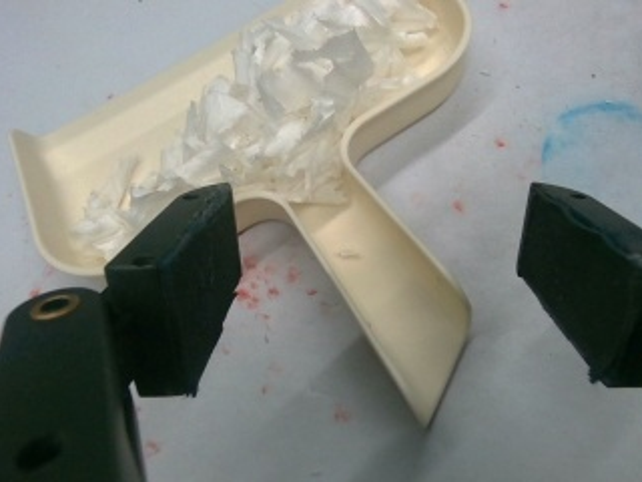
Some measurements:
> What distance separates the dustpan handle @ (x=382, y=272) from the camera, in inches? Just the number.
5.4
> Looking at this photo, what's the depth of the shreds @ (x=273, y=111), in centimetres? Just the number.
14.9
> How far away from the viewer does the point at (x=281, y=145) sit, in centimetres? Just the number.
14.6
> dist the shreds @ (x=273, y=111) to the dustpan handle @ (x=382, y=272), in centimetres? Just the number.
6.5
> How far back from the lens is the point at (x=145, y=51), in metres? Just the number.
0.222
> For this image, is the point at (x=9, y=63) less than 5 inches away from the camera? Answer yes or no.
No
